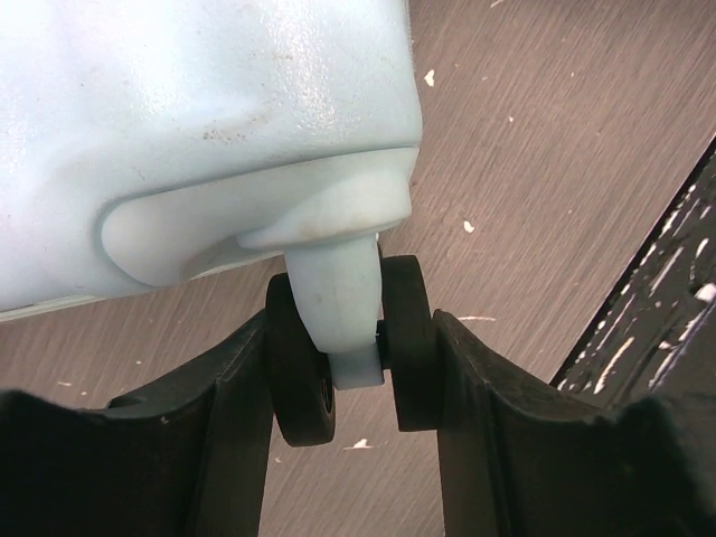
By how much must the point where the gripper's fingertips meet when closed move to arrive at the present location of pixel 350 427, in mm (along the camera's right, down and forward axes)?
(-4, 108, 198)

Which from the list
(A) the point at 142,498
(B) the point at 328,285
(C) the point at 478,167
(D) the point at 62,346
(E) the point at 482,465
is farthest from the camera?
(D) the point at 62,346

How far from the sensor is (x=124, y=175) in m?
0.082

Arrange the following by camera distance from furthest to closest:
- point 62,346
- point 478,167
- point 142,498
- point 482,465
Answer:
point 62,346 > point 478,167 > point 482,465 > point 142,498

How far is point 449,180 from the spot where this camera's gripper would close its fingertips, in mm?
195

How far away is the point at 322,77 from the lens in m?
0.081

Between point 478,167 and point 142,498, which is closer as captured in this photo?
point 142,498

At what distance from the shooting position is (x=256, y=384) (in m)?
0.114

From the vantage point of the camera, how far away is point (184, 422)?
67 mm

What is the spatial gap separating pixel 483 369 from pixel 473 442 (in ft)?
0.049

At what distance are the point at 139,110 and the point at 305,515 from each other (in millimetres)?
366

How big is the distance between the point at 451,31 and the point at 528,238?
6.06 inches

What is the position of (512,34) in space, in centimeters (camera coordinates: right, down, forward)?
(10.5, -16.1, 29.6)

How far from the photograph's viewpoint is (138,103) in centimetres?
7.8

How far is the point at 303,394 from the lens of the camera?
0.382 ft

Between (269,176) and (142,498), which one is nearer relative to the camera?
(142,498)

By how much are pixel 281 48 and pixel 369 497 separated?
35.8 centimetres

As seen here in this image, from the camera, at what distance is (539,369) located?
1.089 feet

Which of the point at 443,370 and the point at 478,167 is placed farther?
the point at 478,167

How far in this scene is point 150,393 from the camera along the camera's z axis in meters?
0.078

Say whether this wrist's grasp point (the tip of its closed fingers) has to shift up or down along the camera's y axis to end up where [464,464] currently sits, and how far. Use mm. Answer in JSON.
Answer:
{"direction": "down", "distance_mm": 26}

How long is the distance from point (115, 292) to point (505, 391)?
0.087 meters

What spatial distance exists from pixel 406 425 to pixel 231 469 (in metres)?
0.054

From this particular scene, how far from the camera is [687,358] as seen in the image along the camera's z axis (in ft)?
1.061

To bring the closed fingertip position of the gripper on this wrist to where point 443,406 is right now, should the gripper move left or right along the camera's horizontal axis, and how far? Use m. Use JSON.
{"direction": "right", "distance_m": 0.026}

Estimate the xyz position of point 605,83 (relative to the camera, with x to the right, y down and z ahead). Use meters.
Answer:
(0.170, -0.129, 0.298)

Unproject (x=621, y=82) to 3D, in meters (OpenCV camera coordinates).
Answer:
(0.181, -0.129, 0.297)
